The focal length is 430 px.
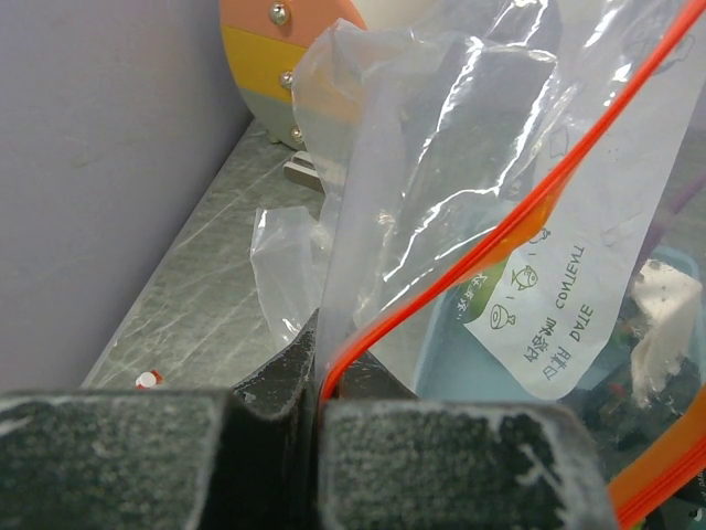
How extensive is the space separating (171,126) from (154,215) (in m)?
0.115

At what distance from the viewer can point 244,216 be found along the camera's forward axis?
1.857ft

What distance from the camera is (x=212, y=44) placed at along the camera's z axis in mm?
594

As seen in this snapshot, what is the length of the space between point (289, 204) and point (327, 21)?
22.4 centimetres

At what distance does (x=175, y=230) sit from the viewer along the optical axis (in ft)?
1.929

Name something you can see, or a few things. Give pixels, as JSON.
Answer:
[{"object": "zip-top bag", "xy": [463, 199]}]

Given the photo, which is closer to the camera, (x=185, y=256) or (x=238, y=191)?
(x=185, y=256)

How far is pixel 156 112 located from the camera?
0.512 m

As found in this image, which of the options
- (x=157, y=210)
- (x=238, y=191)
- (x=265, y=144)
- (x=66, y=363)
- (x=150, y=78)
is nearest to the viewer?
(x=66, y=363)

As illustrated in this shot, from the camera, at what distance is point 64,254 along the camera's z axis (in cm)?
42.5

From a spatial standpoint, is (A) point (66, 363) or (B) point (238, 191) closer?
(A) point (66, 363)

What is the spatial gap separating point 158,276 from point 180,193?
0.425 ft

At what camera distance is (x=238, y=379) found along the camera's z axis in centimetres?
43.2

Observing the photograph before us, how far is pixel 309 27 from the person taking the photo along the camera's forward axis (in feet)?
1.476

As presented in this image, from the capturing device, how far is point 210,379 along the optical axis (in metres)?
0.436

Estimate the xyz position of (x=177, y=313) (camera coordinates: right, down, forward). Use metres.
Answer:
(-0.197, 0.051, 0.485)

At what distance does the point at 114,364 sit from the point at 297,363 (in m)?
0.431

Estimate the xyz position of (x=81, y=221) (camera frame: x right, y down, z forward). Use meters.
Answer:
(-0.277, -0.047, 0.437)
